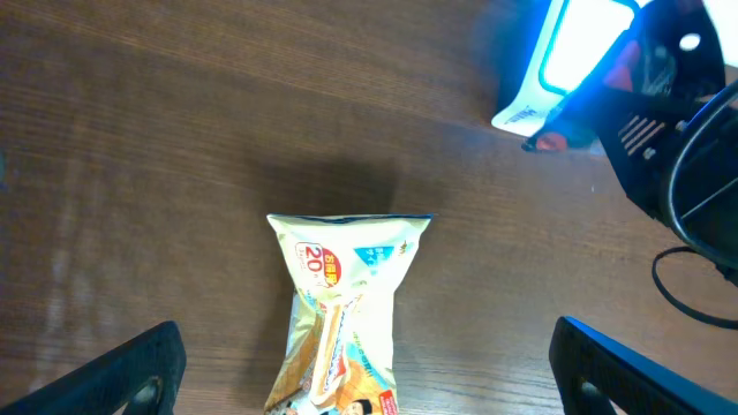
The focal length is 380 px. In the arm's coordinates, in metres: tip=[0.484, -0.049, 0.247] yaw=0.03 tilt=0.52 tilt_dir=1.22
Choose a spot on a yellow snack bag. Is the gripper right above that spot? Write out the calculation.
Yellow snack bag: pixel (349, 253)
Where the gripper would land: (316, 259)
Error right in the image ≈ 0.026 m
Error up in the image ≈ 0.004 m
Image right, in the arm's axes = (cos(yaw), sin(yaw)) = (cos(0.03), sin(0.03)) = (1.000, 0.030)
Image up, in the arm's axes = (-sin(yaw), cos(yaw)) = (-0.030, 1.000)
Move = error right * image right + error up * image up = 0.026 * (1.000, 0.030) + 0.004 * (-0.030, 1.000) = (0.026, 0.005) m
New position = tip + move = (0.484, -0.049) + (0.026, 0.005) = (0.510, -0.044) m
Length of the move = sqrt(0.026^2 + 0.005^2) = 0.026 m
Lined up (within 0.02 m)? 0.026 >= 0.02, so no
